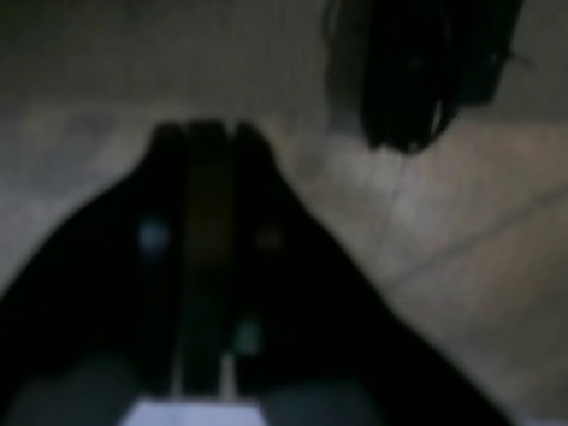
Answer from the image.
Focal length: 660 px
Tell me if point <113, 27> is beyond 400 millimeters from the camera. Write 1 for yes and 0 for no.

1

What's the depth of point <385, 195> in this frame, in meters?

About 0.79 meters.

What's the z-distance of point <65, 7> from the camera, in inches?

About 24 inches.

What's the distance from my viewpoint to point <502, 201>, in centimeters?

About 81 centimeters.

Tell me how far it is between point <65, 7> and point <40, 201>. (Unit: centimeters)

About 26 centimeters.

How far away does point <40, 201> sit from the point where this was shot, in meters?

About 0.77 meters.

